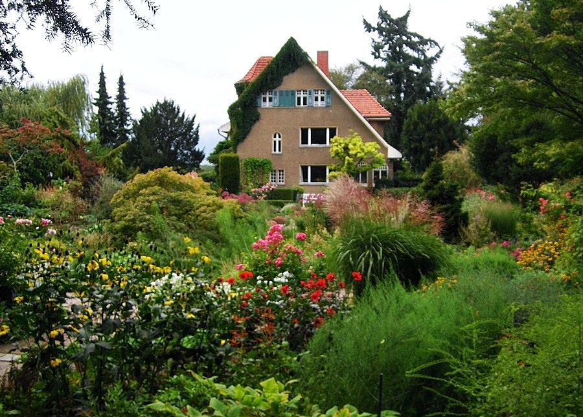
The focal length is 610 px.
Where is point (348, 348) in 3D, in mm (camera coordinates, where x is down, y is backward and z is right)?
(809, -3496, 327)

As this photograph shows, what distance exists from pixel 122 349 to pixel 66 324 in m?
0.37

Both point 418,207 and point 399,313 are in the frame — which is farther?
point 418,207

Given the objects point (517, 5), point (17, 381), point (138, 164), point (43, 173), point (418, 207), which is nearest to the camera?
point (17, 381)

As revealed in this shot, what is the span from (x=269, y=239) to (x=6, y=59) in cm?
390

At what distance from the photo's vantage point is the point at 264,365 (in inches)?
150

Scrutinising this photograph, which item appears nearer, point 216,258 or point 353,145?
point 216,258

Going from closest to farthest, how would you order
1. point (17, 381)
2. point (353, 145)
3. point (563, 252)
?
point (17, 381)
point (563, 252)
point (353, 145)

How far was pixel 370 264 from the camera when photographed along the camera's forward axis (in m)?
6.36

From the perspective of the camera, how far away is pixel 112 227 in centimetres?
1119

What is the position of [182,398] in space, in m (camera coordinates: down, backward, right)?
(1.03, -3.29, -0.59)

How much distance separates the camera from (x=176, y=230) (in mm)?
10773

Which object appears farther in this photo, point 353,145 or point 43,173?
point 353,145

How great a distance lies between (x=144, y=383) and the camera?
3680mm

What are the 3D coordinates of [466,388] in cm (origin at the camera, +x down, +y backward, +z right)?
(95, -319, 92)

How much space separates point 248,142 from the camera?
31031 millimetres

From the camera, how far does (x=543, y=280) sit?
608cm

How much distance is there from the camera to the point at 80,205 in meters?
15.6

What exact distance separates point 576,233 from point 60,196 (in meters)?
13.3

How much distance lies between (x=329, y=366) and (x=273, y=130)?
2824 cm

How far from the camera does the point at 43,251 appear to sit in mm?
4531

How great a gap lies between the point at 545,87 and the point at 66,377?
44.7 ft

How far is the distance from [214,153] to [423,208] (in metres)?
26.1
